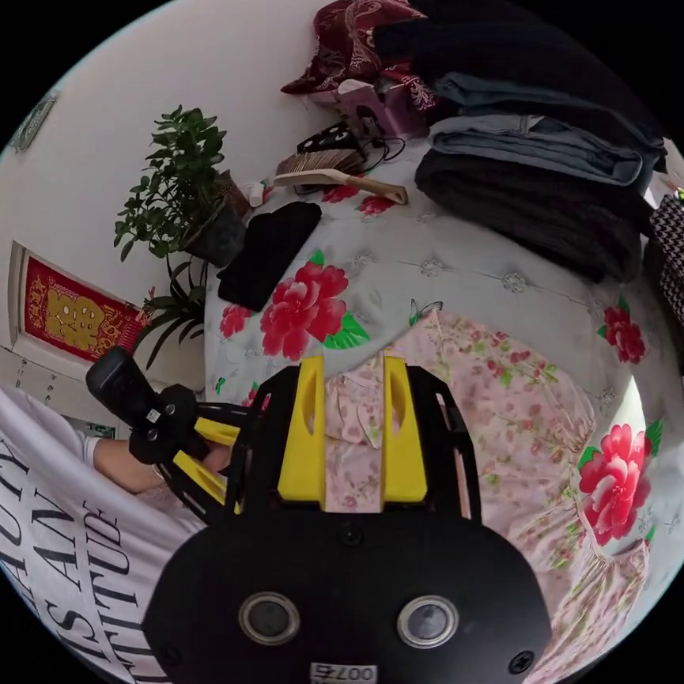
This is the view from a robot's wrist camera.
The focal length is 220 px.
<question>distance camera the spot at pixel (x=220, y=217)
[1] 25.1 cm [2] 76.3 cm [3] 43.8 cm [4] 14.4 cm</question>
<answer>3</answer>
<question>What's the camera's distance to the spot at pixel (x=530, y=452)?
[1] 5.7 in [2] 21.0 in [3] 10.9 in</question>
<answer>1</answer>
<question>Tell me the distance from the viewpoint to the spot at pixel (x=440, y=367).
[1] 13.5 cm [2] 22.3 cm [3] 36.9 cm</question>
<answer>2</answer>
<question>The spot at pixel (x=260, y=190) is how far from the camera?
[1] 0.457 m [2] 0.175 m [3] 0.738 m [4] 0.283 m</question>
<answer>3</answer>
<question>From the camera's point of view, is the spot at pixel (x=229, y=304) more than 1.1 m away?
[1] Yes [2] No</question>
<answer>2</answer>
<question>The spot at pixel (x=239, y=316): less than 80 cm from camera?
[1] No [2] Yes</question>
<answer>2</answer>
